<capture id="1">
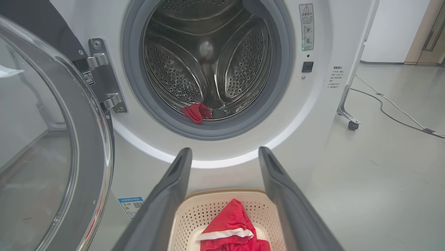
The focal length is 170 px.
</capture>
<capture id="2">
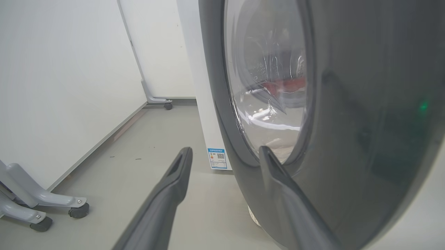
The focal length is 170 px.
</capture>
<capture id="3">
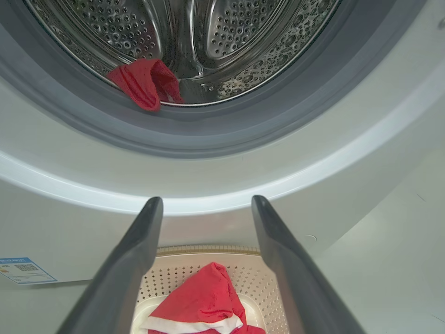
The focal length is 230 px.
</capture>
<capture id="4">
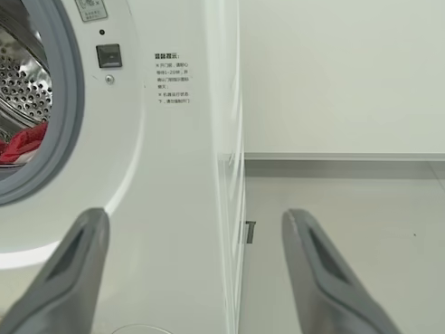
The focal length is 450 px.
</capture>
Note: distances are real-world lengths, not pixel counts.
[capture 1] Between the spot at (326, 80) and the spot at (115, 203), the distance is 632 millimeters.
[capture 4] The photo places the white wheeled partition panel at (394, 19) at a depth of 922 millimeters.
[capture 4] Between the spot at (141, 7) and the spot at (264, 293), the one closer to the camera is the spot at (141, 7).
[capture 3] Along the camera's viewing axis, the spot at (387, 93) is 219 millimeters out.
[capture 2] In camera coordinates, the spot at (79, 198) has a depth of 500 millimeters.
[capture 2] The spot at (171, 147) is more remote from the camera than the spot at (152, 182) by 156 millimeters.
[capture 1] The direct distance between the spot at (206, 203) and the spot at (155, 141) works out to 230 millimeters.
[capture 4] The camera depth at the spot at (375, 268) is 814 millimeters.
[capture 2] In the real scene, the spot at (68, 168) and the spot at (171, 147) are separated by 397 millimeters, point to point.
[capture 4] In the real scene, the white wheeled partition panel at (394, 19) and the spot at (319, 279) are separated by 935 millimeters, point to point.
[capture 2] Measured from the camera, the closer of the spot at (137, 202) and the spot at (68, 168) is the spot at (137, 202).
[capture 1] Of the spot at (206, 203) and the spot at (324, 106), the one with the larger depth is the spot at (206, 203).
